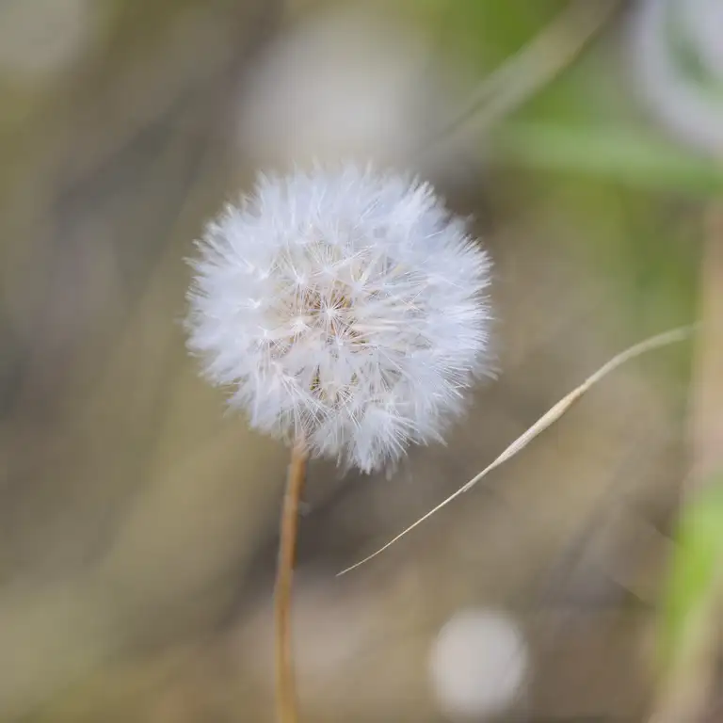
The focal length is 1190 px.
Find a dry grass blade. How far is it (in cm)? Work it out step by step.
Pixel: (546, 423)
Edge pixels: (337, 575), (696, 324)
Size in pixels = √((696 - 337)² + (575 - 324)²) = 438 px
Actual size ≈ 5.6 cm
Depth = focal length · actual size / size in pixels = 1190 · 5.6 / 438 = 15.2 cm
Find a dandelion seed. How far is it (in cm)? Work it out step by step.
Pixel: (342, 313)
Edge pixels: (209, 225), (463, 394)
Size in pixels = √((463 - 209)² + (394 - 225)²) = 305 px
Actual size ≈ 3.9 cm
Depth = focal length · actual size / size in pixels = 1190 · 3.9 / 305 = 15.2 cm
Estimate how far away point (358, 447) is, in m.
0.147
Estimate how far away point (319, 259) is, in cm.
15.4
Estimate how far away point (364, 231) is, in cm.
15.5
